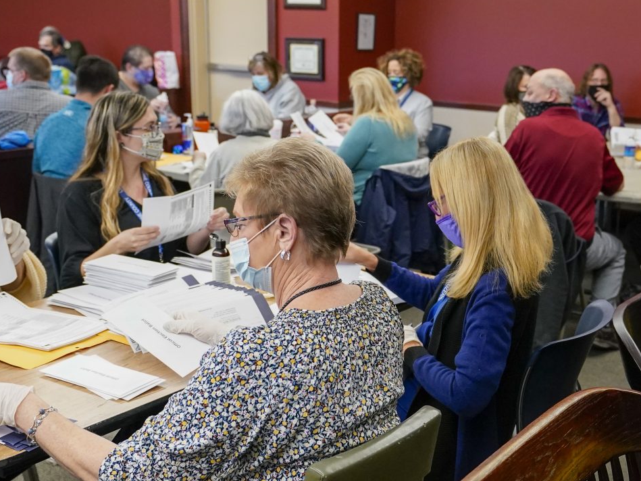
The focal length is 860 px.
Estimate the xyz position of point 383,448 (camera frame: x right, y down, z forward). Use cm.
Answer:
(10, 32, 132)

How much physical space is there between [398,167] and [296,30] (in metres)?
3.97

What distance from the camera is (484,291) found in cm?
204

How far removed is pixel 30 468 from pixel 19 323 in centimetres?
55

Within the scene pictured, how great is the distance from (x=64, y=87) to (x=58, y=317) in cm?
599

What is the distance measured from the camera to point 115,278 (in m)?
2.49

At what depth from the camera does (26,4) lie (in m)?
11.3

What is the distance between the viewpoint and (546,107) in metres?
4.04

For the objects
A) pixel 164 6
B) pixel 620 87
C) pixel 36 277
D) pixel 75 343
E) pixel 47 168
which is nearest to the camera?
pixel 75 343

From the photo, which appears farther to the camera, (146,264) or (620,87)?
(620,87)

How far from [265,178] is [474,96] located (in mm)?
6305

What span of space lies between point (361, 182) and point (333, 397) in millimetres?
3206

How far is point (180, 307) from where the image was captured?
2213 millimetres

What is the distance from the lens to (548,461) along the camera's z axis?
1.22 m

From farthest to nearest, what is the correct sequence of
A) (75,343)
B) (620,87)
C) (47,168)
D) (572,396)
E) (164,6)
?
1. (164,6)
2. (620,87)
3. (47,168)
4. (75,343)
5. (572,396)

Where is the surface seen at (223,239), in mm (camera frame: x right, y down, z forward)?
(-328, -2, 3032)

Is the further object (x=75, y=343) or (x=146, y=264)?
(x=146, y=264)

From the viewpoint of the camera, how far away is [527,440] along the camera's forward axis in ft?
3.88

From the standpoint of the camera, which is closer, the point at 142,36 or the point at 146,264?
the point at 146,264

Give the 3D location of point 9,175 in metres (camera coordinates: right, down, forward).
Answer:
(-1.62, -0.33, 4.74)

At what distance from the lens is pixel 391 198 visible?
3952mm

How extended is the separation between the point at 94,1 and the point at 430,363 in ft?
31.1

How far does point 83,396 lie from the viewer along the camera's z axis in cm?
181
